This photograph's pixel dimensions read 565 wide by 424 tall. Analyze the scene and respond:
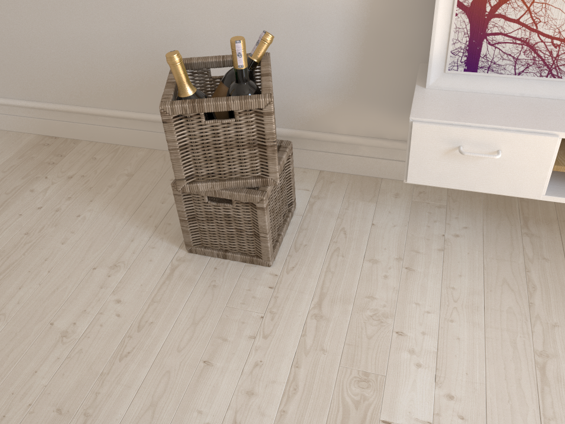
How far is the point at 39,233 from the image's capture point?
1731mm

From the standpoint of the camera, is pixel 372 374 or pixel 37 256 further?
pixel 37 256

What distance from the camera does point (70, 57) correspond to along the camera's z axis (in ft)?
6.25

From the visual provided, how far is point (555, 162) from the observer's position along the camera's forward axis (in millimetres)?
1283

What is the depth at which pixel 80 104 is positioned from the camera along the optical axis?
204cm

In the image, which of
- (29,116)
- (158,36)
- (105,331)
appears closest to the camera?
(105,331)

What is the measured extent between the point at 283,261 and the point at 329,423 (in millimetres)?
497

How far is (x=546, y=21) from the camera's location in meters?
1.24

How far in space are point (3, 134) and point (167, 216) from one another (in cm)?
99

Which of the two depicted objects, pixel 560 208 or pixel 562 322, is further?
pixel 560 208

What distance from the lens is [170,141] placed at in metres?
1.30

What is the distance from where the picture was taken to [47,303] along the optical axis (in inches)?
59.3

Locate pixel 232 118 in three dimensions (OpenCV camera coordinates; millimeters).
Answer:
(-128, -238, 1310)

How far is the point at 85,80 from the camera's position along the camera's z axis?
1957 millimetres

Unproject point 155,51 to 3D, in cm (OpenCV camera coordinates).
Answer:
(-44, -56, 178)

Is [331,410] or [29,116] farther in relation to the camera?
[29,116]

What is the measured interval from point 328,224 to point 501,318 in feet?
1.86

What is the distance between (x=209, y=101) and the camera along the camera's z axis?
1.24m

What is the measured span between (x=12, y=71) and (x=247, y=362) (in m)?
1.52

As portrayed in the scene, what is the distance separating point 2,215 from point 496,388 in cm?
161

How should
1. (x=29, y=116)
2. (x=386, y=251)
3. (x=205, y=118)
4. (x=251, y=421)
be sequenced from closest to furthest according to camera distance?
(x=251, y=421)
(x=205, y=118)
(x=386, y=251)
(x=29, y=116)

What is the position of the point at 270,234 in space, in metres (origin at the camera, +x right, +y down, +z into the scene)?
(-0.03, 0.06, 1.49)

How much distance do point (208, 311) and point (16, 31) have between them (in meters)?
1.30
